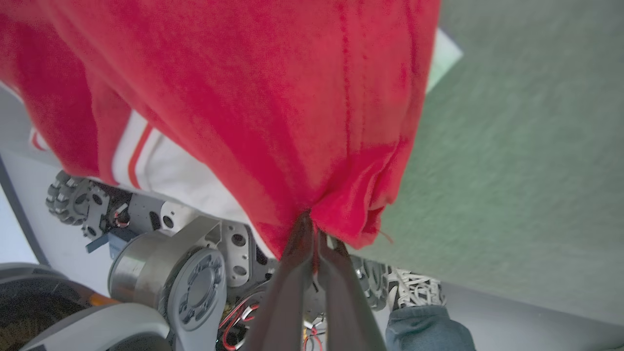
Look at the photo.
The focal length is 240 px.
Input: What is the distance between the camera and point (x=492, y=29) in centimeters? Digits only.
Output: 6.6
